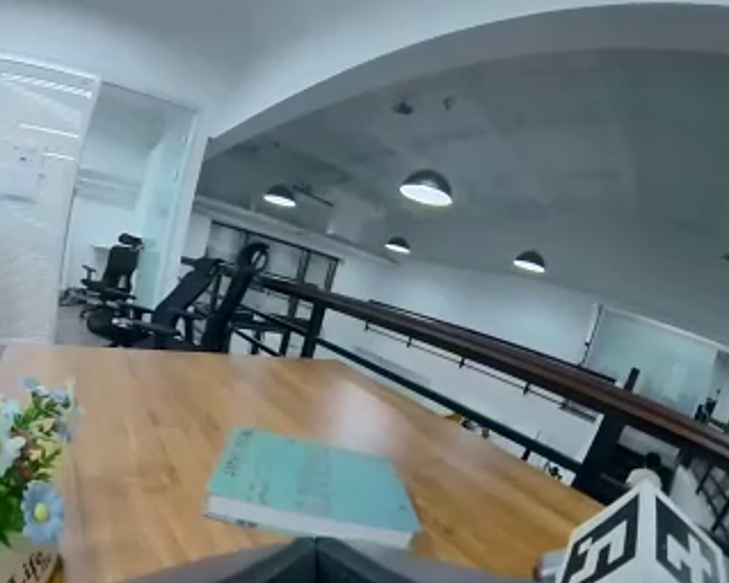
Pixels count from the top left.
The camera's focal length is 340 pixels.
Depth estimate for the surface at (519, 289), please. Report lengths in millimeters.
5685 mm
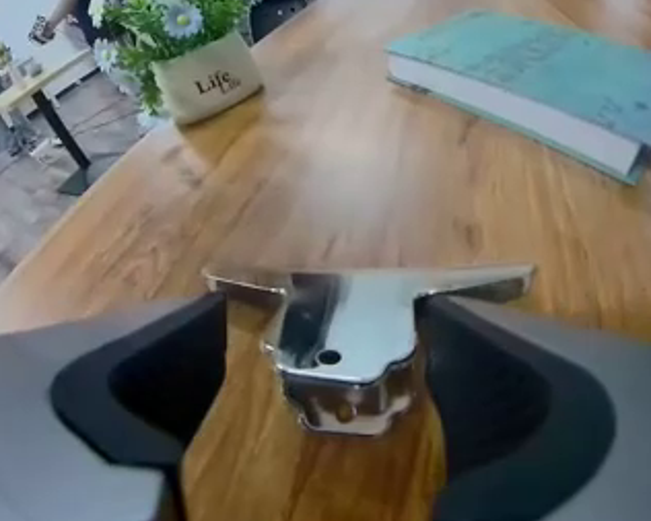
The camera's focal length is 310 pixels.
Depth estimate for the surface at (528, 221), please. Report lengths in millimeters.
168 mm
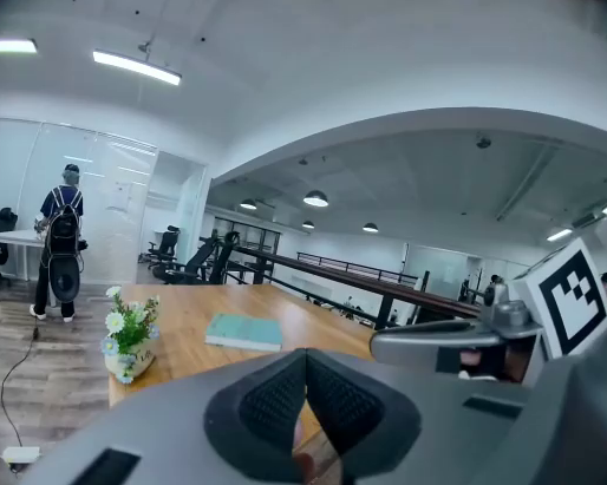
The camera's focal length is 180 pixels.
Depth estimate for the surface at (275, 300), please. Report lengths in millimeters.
1017 mm
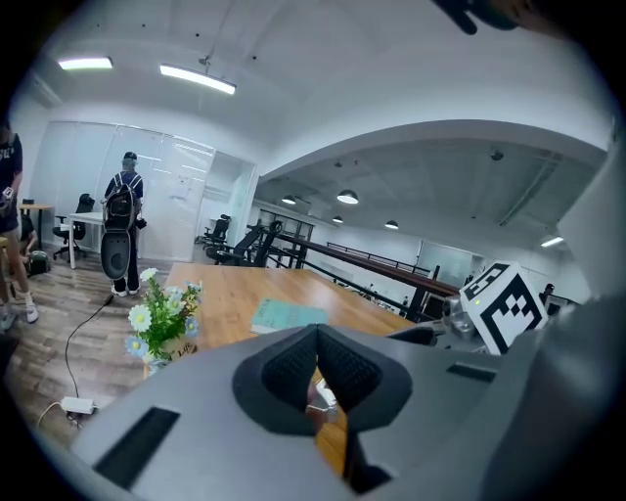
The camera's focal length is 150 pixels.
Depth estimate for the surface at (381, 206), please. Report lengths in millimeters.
5160 mm
